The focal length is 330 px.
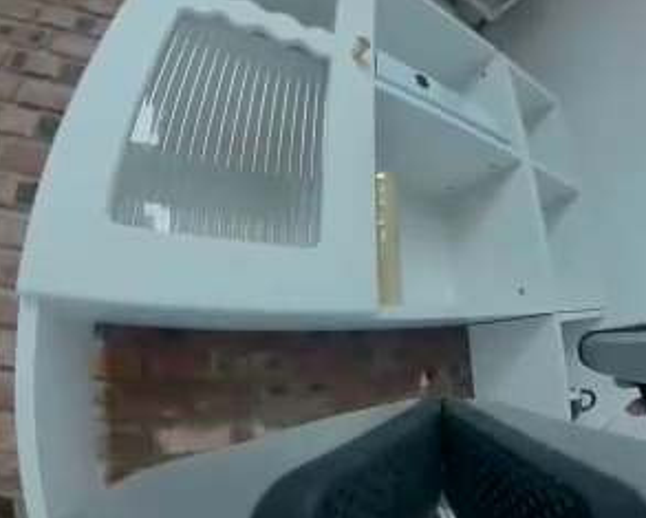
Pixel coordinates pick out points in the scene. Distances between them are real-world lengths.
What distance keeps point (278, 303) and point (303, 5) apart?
0.399 metres

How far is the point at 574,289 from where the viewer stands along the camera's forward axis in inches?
27.49

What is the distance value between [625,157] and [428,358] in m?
0.875

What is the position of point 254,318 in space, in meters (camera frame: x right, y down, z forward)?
(-0.066, 0.056, 0.331)

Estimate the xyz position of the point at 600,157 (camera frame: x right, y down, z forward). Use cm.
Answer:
(87.7, -33.6, 79.1)

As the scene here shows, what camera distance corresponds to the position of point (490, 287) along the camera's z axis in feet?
2.123

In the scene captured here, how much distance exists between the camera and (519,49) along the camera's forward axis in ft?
3.608

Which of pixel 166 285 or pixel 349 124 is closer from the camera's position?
pixel 166 285

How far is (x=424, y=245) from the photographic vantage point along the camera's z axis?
736mm

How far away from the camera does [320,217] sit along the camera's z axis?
33.6 cm

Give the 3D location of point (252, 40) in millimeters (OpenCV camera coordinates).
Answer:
(-94, -245, 354)

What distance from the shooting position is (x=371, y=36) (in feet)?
1.370

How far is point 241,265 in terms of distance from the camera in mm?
296

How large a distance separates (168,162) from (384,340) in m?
0.573

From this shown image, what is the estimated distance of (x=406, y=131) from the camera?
0.531 m

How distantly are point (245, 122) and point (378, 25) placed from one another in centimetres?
51.7

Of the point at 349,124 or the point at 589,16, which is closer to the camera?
the point at 349,124

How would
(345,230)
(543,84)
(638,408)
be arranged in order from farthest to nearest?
1. (543,84)
2. (345,230)
3. (638,408)

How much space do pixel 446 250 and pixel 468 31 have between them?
0.529 m

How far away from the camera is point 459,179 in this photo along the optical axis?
67.9cm

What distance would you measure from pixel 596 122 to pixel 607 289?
0.584 metres

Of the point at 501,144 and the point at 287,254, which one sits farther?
the point at 501,144

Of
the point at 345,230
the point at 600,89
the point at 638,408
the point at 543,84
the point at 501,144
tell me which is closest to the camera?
the point at 638,408
